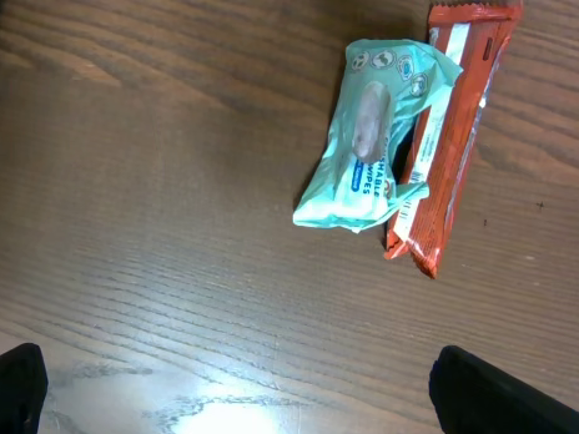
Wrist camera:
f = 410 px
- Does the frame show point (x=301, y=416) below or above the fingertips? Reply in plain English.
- Point (x=301, y=416) appears below the fingertips in the frame.
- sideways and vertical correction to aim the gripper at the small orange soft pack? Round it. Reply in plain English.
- Pointing the fingers straight at the small orange soft pack calls for a shift of 14 cm right and 7 cm up.
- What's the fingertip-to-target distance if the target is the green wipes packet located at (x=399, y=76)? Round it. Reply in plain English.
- Right now, the green wipes packet is 20 cm from the gripper tips.
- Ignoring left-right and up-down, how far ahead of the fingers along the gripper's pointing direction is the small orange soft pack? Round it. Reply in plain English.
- Depth-wise, along the approach, the small orange soft pack lies in front of the fingers by 19 cm.
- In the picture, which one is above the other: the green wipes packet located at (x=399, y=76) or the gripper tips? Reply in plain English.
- The green wipes packet located at (x=399, y=76) appears above the gripper tips in the picture.
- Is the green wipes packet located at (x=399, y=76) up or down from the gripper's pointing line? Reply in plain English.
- To aim directly at the green wipes packet located at (x=399, y=76), the end effector must shift, in its own frame, up.
